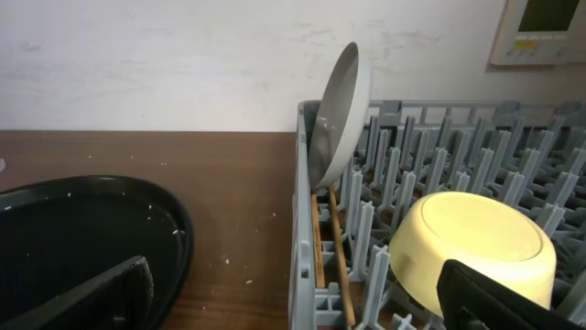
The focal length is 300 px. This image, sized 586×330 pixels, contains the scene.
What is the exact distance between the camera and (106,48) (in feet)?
1.849

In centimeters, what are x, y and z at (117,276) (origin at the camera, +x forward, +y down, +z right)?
(7.8, 3.0, -4.6)

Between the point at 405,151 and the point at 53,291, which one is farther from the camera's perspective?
the point at 405,151

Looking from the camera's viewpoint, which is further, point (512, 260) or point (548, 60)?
point (548, 60)

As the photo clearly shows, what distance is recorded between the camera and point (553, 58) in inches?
20.23

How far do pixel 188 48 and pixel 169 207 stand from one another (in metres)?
0.324

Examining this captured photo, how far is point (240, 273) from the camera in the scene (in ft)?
1.008

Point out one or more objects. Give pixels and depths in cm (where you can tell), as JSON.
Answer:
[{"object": "plate", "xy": [339, 115]}, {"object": "bowl", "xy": [476, 243], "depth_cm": 20.5}]

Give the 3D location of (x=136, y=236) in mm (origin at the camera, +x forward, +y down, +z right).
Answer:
(352, 87, -183)

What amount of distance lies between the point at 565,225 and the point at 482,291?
38.4 cm

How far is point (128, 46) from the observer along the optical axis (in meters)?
0.559

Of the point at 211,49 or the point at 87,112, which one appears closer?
the point at 211,49

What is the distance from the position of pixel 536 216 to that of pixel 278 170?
34.9 centimetres

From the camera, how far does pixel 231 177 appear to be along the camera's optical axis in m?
0.477

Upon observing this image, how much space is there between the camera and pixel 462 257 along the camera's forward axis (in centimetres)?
19.7

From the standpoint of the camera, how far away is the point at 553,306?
255 millimetres

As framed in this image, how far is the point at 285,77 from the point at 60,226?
0.423 meters

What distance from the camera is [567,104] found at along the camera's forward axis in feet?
1.540
